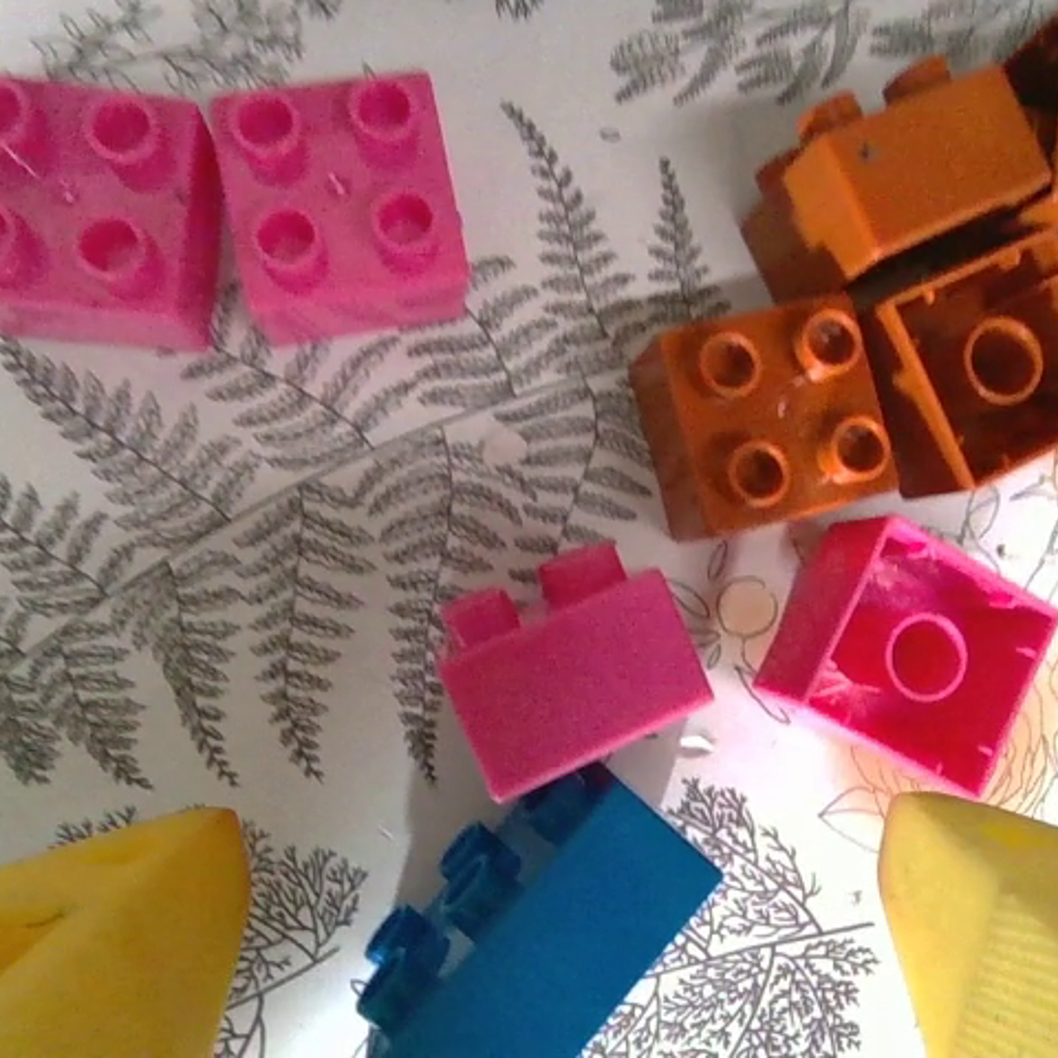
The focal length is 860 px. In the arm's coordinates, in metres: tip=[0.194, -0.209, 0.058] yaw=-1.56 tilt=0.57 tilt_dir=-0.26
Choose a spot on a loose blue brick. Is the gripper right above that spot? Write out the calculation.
Loose blue brick: pixel (541, 937)
Spot straight below the gripper: (540, 809)
Offset right in the image: about 0.000 m
Offset up in the image: about -0.015 m
Image right, in the arm's axes = (cos(yaw), sin(yaw)) = (cos(-1.56), sin(-1.56)) = (0.011, -1.000)
Image up, in the arm's axes = (-sin(yaw), cos(yaw)) = (1.000, 0.011)
Move = offset right * image right + offset up * image up = 0.000 * (0.011, -1.000) + (-0.015) * (1.000, 0.011) = (-0.015, 0.000) m
Target = tip + move = (0.194, -0.209) + (-0.015, 0.000) = (0.179, -0.209) m
Distance to move = sqrt((-0.015)^2 + 0.000^2) = 0.015 m
Lined up (within 0.02 m)? 0.015 < 0.02, so yes
